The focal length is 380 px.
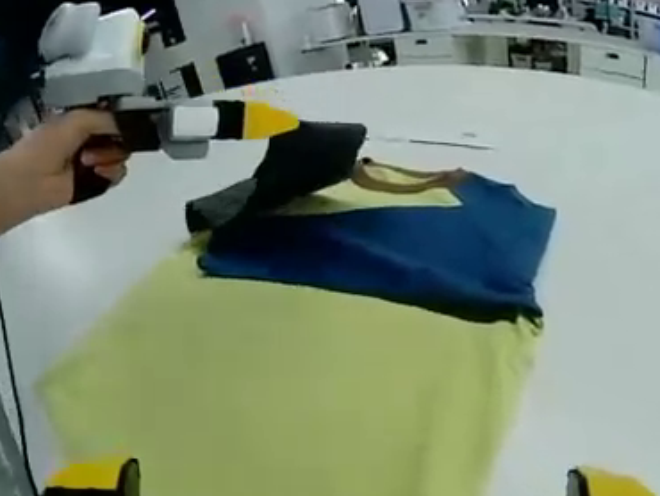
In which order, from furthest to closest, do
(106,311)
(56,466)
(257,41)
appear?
(257,41) → (106,311) → (56,466)

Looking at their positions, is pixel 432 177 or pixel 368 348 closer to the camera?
pixel 368 348

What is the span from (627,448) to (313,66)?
315.4 cm

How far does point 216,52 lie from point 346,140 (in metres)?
3.127

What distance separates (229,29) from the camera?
2624mm

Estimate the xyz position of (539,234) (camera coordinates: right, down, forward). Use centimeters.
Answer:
(17.2, -1.5, 27.8)

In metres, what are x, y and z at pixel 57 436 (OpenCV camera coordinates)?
(-0.225, 0.143, 0.218)

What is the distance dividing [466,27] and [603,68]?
3.038 feet

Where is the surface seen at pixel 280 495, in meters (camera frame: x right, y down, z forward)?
(-0.027, 0.126, 0.163)

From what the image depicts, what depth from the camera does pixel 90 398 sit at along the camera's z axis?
246 millimetres

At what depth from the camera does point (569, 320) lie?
20.9cm

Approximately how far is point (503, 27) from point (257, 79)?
1809 mm

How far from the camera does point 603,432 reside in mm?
143

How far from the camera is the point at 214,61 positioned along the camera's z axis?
2887mm

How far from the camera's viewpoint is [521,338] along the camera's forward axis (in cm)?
20.7

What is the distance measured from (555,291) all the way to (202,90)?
140.37 inches

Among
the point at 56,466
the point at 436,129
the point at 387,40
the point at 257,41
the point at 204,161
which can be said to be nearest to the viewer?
the point at 56,466

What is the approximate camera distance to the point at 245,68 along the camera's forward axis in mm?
2581

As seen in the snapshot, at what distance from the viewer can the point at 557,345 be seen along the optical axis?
0.197 metres

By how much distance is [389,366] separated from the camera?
8.53 inches

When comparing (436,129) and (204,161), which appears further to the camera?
(204,161)

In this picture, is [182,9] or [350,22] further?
[182,9]

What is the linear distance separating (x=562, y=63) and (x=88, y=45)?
5.036 metres
